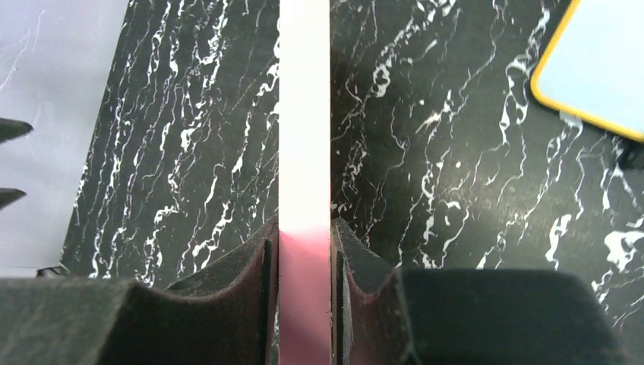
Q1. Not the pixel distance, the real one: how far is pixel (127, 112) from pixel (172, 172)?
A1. about 6.9 in

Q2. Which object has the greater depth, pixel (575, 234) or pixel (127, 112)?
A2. pixel (127, 112)

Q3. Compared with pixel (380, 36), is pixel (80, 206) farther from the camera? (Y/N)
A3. Y

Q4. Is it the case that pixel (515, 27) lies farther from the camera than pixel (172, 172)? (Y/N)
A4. N

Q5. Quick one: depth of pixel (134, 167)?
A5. about 24.5 in

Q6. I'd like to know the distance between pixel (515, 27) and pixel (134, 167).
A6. about 25.5 in

